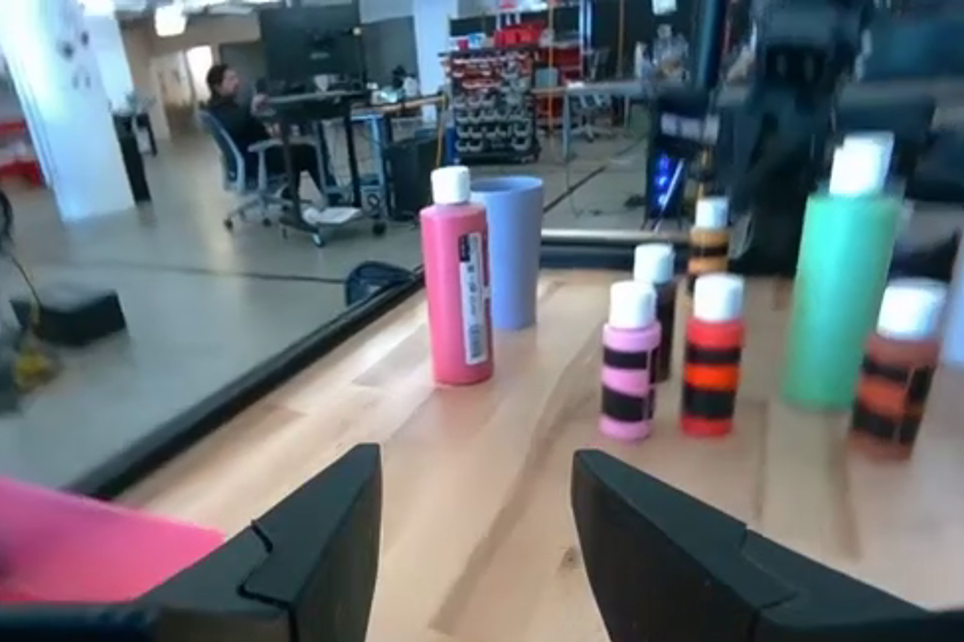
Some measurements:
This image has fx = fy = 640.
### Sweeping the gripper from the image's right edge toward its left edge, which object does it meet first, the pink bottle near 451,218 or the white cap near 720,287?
the white cap

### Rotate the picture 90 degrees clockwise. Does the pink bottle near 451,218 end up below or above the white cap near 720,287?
above

